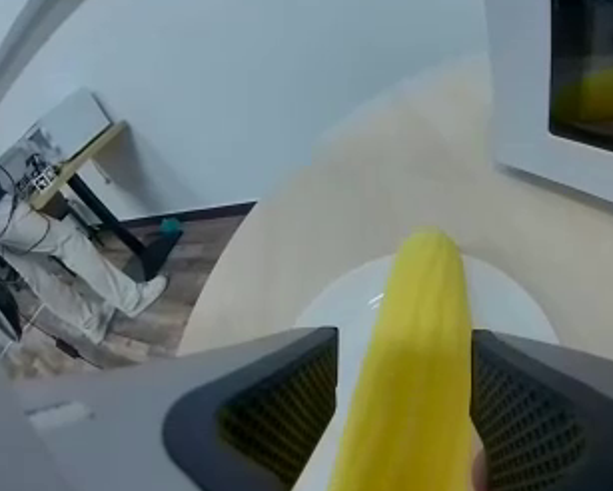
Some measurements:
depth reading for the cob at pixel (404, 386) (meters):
0.116
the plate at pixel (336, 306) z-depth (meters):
0.201
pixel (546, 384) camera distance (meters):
0.053
